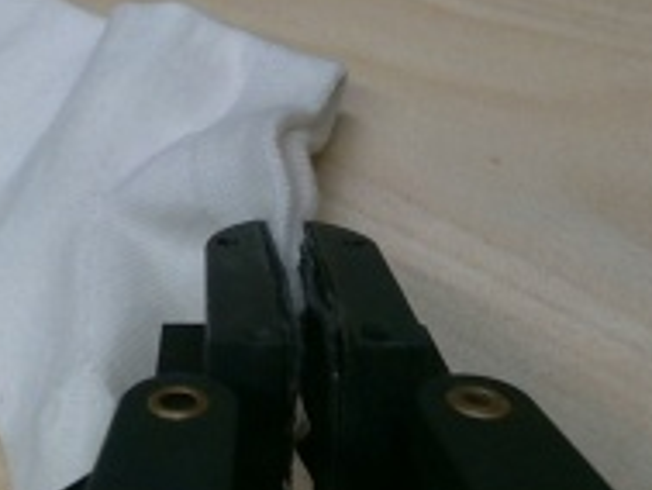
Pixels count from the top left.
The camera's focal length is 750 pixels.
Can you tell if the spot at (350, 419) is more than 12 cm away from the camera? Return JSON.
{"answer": false}
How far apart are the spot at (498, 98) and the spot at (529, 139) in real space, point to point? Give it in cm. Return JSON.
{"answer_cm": 1}
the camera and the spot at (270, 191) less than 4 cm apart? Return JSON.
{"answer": false}
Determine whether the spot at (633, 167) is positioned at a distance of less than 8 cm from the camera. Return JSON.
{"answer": false}
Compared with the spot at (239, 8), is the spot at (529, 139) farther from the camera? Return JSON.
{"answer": false}
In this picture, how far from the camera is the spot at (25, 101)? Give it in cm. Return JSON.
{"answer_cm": 15}
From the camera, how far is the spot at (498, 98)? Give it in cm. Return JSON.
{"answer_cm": 14}
